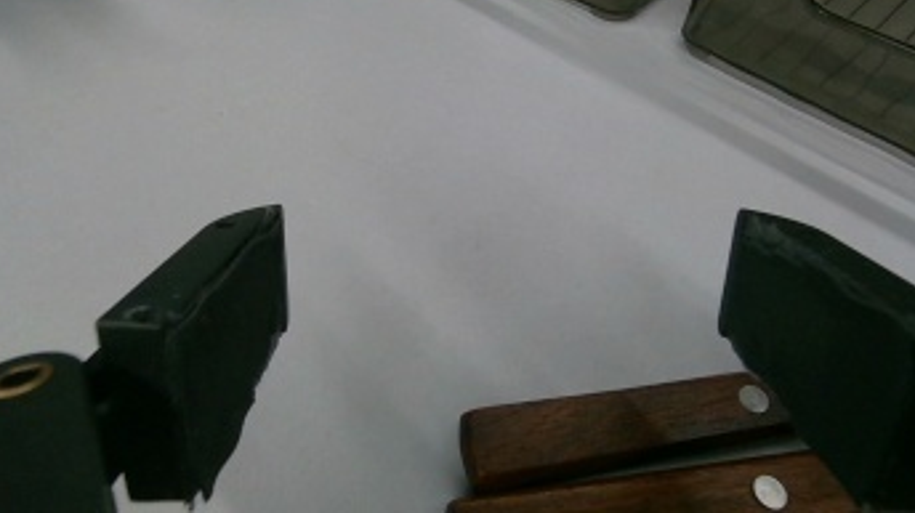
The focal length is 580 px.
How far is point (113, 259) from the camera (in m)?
0.162
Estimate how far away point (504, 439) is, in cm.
11.7
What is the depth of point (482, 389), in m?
0.133
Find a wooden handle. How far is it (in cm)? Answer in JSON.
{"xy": [562, 439], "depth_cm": 11.6}
